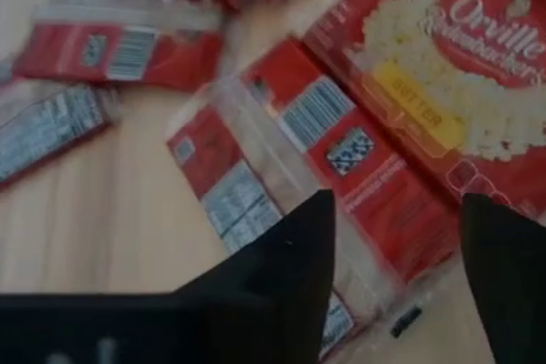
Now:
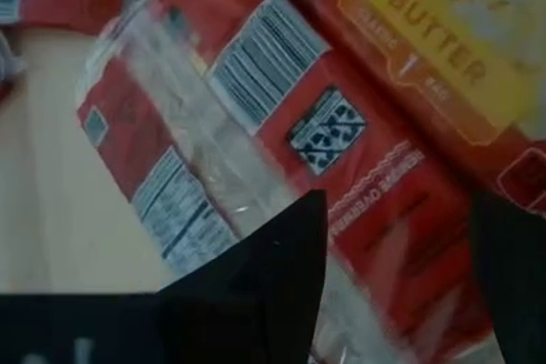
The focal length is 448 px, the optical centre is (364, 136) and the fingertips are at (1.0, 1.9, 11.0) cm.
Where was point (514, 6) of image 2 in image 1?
[456, 90]
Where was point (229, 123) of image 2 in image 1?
[288, 146]
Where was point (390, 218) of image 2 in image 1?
[385, 198]
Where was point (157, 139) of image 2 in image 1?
[232, 157]
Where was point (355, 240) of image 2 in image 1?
[364, 211]
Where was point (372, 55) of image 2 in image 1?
[379, 111]
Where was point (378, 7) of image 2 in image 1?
[385, 87]
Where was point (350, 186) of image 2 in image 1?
[362, 180]
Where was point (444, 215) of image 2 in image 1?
[414, 195]
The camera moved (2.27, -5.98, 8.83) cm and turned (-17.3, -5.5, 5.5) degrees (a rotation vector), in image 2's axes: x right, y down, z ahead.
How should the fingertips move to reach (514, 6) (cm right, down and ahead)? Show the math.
Match in image 1: (456, 90)
Lens distortion: small
Without the rotation = (456, 90) rotated by (17.3, 5.5, -5.5) degrees = (500, -71)
Shift in y = -71 − 6 = -77 px
Pixels from centre = -71 − 136 = -207 px
Depth = (focal length × move down − pixels from centre × move ahead) ÷ shift = (448 × (-5.98) − (-207) × 8.83) ÷ (-77) = (-2679.04 − (-1827.81)) ÷ (-77) = -851.23 ÷ (-77) = 11.1 cm
Right of the camera = (x − centre x) × depth ÷ focal length = (514 − 364) × 11.1 ÷ 448 = 3.7 cm
Down from the camera = (y − centre y) × depth ÷ focal length = (6 − 136) × 11.1 ÷ 448 = -3.2 cm
Offset = (right, down, depth) − fingertips = (3.7, -3.2, 11.1) − (1.0, 1.9, 11.0) = (2.7, -5.1, 0.1) cm
Between the fingers? no
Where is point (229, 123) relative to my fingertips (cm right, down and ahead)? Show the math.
Match in image 1: (288, 146)
Lens distortion: small
Without the rotation = (288, 146) rotated by (17.3, 5.5, -5.5) degrees = (325, 14)
Shift in y = 14 − 123 = -109 px
Pixels from centre = 14 − 136 = -122 px
Depth = (focal length × move down − pixels from centre × move ahead) ÷ shift = (448 × (-5.98) − (-122) × 8.83) ÷ (-109) = (-2679.04 − (-1077.26)) ÷ (-109) = -1601.78 ÷ (-109) = 14.7 cm
Right of the camera = (x − centre x) × depth ÷ focal length = (229 − 364) × 14.7 ÷ 448 = -4.4 cm
Down from the camera = (y − centre y) × depth ÷ focal length = (123 − 136) × 14.7 ÷ 448 = -0.4 cm
Offset = (right, down, depth) − fingertips = (-4.4, -0.4, 14.7) − (1.0, 1.9, 11.0) = (-5.4, -2.3, 3.7) cm
Between the fingers? no
